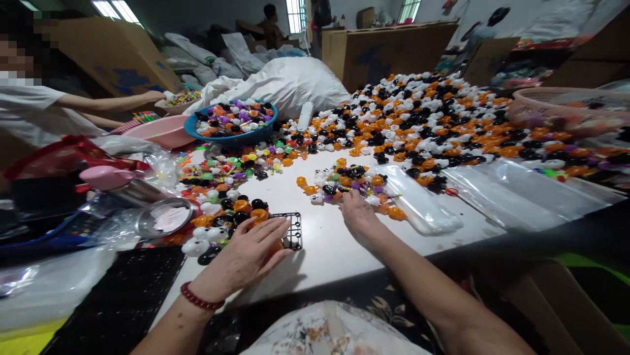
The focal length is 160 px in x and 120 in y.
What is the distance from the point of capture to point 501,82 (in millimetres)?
2267

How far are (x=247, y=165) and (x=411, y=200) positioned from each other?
57.4 centimetres

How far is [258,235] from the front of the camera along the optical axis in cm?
26.7

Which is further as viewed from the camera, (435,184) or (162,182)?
(162,182)

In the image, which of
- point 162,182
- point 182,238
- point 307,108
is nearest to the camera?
point 182,238

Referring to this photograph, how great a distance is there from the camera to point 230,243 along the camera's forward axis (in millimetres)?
261

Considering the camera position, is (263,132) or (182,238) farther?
(263,132)

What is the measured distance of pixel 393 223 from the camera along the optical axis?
431 millimetres

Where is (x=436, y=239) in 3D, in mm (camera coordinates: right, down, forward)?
(309, 200, 383)

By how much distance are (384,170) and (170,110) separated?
143.6cm

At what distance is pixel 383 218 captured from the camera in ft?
1.444

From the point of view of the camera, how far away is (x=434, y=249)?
1.204 ft

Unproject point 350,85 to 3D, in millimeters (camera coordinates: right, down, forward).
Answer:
(252, -774, 982)

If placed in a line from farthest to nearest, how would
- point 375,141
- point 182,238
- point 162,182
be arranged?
point 375,141 > point 162,182 > point 182,238

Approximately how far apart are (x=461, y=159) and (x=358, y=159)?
346 millimetres

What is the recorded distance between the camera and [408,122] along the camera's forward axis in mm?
691

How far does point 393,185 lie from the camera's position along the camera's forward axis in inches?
19.64

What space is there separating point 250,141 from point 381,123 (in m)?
0.581

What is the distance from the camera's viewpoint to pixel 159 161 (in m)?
0.623

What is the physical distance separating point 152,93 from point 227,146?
82.4cm

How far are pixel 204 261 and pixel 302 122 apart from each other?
748 mm

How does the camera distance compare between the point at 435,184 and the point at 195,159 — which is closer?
the point at 435,184

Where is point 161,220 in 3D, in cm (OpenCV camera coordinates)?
(-42.2, 16.1, 44.2)
